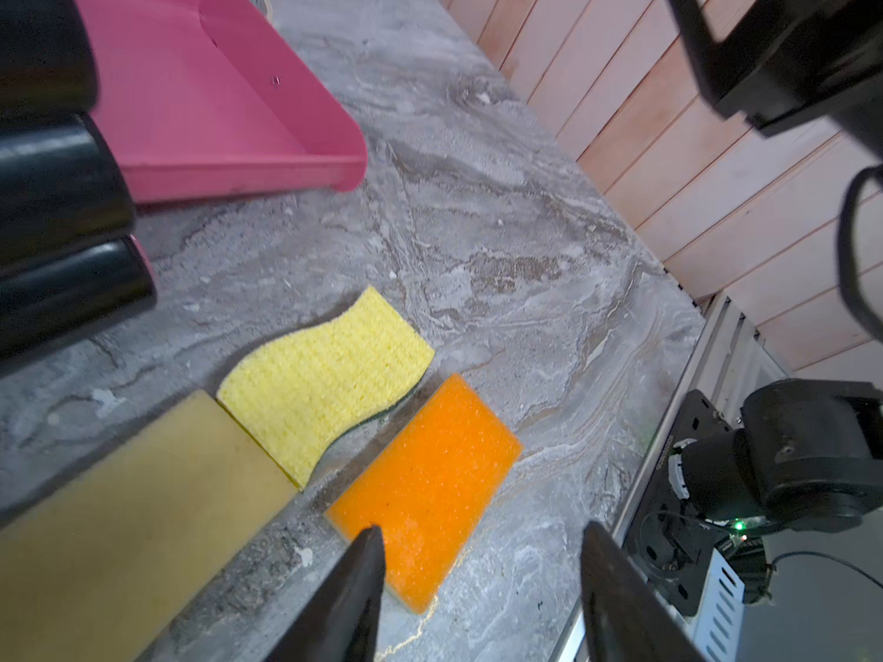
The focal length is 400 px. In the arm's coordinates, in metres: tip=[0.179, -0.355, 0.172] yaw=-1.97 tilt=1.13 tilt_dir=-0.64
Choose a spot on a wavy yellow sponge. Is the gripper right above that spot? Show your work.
Wavy yellow sponge: pixel (323, 377)
Where the gripper would land: (346, 576)
Gap right in the image: about -0.035 m
Gap up in the image: about 0.090 m
Image right, in the arm's axes = (cos(yaw), sin(yaw)) = (cos(-1.97), sin(-1.97)) = (-0.389, -0.921)
Image up, in the arm's axes = (-sin(yaw), cos(yaw)) = (0.921, -0.389)
Move = gap right * image right + gap up * image up = -0.035 * (-0.389, -0.921) + 0.090 * (0.921, -0.389) = (0.097, -0.003) m
Goal = tip + move = (0.179, -0.355) + (0.097, -0.003) = (0.276, -0.358) m
Distance to move = sqrt(0.097^2 + (-0.003)^2) = 0.097 m
Lined up (within 0.02 m)? 0.097 >= 0.02, so no
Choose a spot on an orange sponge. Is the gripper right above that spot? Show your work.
Orange sponge: pixel (427, 481)
Where the gripper would land: (346, 576)
Gap right in the image: about 0.035 m
Gap up in the image: about 0.044 m
Image right, in the arm's axes = (cos(yaw), sin(yaw)) = (cos(-1.97), sin(-1.97)) = (-0.389, -0.921)
Image up, in the arm's axes = (-sin(yaw), cos(yaw)) = (0.921, -0.389)
Move = gap right * image right + gap up * image up = 0.035 * (-0.389, -0.921) + 0.044 * (0.921, -0.389) = (0.027, -0.049) m
Goal = tip + move = (0.179, -0.355) + (0.027, -0.049) = (0.206, -0.404) m
Distance to move = sqrt(0.027^2 + (-0.049)^2) = 0.056 m
Lined up (within 0.02 m)? 0.056 >= 0.02, so no
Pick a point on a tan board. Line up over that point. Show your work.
Tan board: pixel (95, 505)
Where the gripper would land: (346, 576)
Gap right in the image: about -0.109 m
Gap up in the image: about 0.020 m
Image right, in the arm's axes = (cos(yaw), sin(yaw)) = (cos(-1.97), sin(-1.97)) = (-0.389, -0.921)
Image up, in the arm's axes = (-sin(yaw), cos(yaw)) = (0.921, -0.389)
Move = gap right * image right + gap up * image up = -0.109 * (-0.389, -0.921) + 0.020 * (0.921, -0.389) = (0.061, 0.093) m
Goal = tip + move = (0.179, -0.355) + (0.061, 0.093) = (0.240, -0.262) m
Distance to move = sqrt(0.061^2 + 0.093^2) = 0.111 m
Lined up before moving (within 0.02 m)? 0.111 >= 0.02, so no
